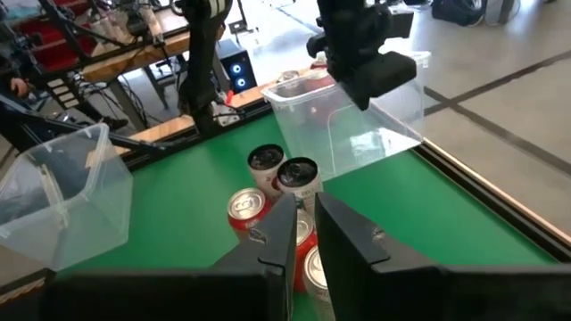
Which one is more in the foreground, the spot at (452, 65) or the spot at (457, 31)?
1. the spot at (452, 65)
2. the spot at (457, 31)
1
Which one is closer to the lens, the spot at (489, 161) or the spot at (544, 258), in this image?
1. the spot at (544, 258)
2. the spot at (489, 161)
1
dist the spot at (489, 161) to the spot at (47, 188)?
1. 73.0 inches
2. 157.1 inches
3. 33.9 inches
1
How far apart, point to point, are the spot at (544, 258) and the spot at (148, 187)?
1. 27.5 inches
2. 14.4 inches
1
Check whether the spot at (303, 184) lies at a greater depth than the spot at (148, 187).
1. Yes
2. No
2
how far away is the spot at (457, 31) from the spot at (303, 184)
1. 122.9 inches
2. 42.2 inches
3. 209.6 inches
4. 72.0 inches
1
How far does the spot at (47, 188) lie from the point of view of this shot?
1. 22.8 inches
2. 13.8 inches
1
